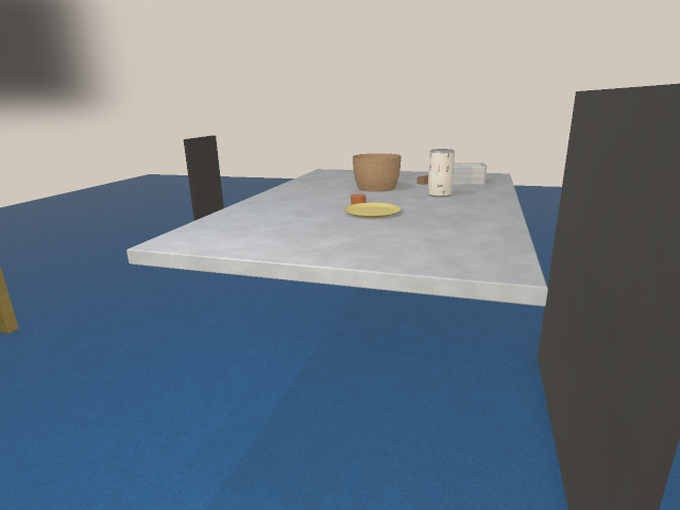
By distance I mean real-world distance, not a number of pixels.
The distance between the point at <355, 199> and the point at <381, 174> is 18 centimetres.
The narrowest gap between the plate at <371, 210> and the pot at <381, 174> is 18 centimetres.
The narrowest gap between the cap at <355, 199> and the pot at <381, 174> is 14 centimetres.
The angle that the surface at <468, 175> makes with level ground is 90°.
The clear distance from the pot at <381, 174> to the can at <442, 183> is 10 centimetres.
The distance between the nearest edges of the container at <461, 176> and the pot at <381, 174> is 17 centimetres.
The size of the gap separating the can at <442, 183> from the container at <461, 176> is 14 centimetres.
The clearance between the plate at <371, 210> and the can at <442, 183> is 18 centimetres.
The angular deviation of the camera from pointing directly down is 71°.
